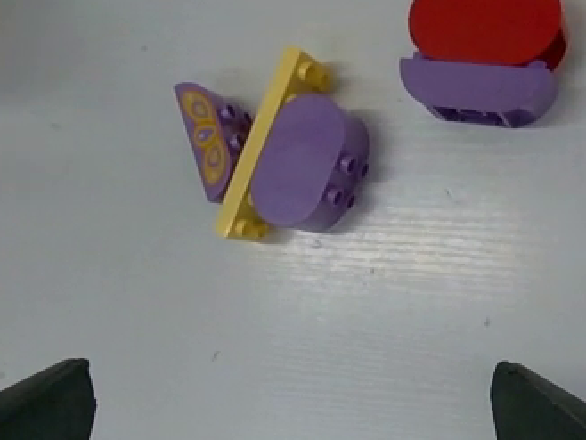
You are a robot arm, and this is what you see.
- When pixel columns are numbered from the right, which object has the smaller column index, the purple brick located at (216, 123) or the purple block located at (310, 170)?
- The purple block.
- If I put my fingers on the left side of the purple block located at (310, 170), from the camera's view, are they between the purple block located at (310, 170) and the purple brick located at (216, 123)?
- Yes.
